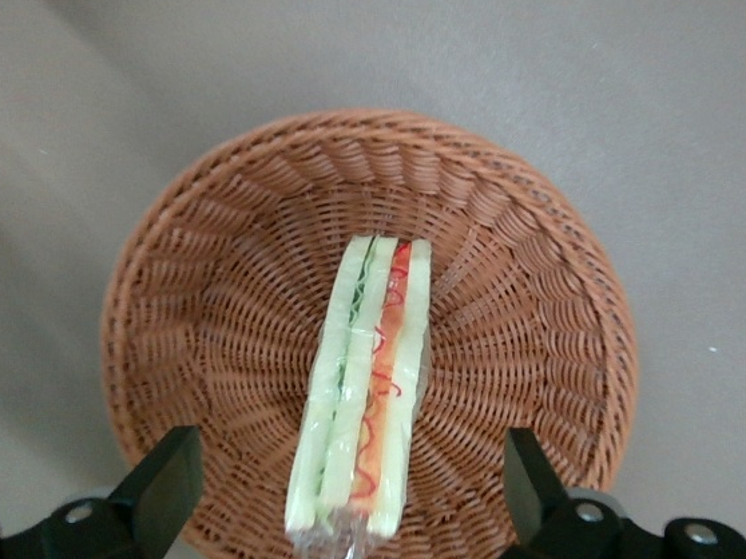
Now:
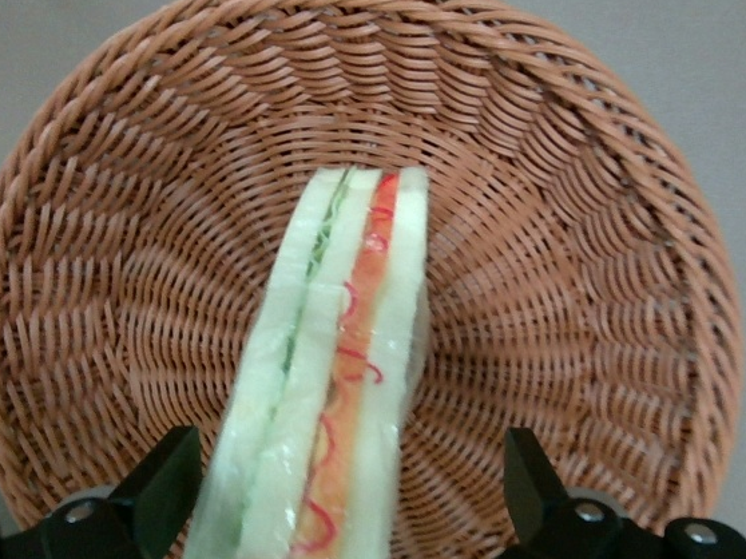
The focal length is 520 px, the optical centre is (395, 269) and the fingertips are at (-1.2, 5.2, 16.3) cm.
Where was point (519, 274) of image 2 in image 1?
[493, 310]
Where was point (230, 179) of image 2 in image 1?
[281, 232]
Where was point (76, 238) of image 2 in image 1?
[174, 281]
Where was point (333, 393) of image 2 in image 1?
[370, 402]
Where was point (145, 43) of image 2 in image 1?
[235, 157]
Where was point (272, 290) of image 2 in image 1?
[327, 332]
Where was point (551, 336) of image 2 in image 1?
[516, 353]
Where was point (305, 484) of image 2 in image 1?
[355, 458]
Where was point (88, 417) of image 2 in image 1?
[179, 408]
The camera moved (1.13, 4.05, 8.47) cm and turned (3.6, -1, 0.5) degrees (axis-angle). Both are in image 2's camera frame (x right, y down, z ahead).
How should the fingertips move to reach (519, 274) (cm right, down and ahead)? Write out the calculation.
Match in image 1: (493, 310)
Lens distortion: small
Corrected for the turn = (493, 310) rotated by (-3.6, 1, -0.5) degrees = (504, 342)
Parallax in y = 342 - 274 = 68 px
Pixels from centre = 342 - 269 = 73 px
Depth = (focal length * move down - pixels from centre * move ahead) / parallax = (520 * 4.05 - 73 * 8.47) / 68 = (2106 - 618.31) / 68 = 1487.69 / 68 = 21.9 cm
Right of the camera = (x - centre x) * depth / focal length = (519 - 395) * 21.9 / 520 = 5.2 cm
Down from the camera = (y - centre y) * depth / focal length = (274 - 269) * 21.9 / 520 = 0.2 cm
From the fingertips = (right, down, depth) - fingertips = (5.2, 0.2, 21.9) - (-1.2, 5.2, 16.3) = (6.4, -5.0, 5.6) cm
If I closed now, would that point be between the fingertips? no
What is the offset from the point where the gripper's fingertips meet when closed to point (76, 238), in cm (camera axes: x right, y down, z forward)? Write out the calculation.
Match in image 1: (174, 281)
Lens distortion: small
Corrected for the turn = (174, 281) rotated by (-3.6, 1, -0.5) degrees = (184, 315)
Parallax in x = 184 - 76 = 108 px
Pixels from centre = 184 - 395 = -211 px
Depth = (focal length * move right - pixels from centre * move ahead) / parallax = (520 * 1.13 - (-211) * 8.47) / 108 = (587.6 - (-1787.17)) / 108 = 2374.77 / 108 = 22.0 cm
Right of the camera = (x - centre x) * depth / focal length = (76 - 395) * 22.0 / 520 = -13.5 cm
Down from the camera = (y - centre y) * depth / focal length = (238 - 269) * 22.0 / 520 = -1.3 cm
From the fingertips = (right, down, depth) - fingertips = (-13.5, -1.3, 22.0) - (-1.2, 5.2, 16.3) = (-12.3, -6.5, 5.7) cm
If I closed now, would that point be between the fingertips? no
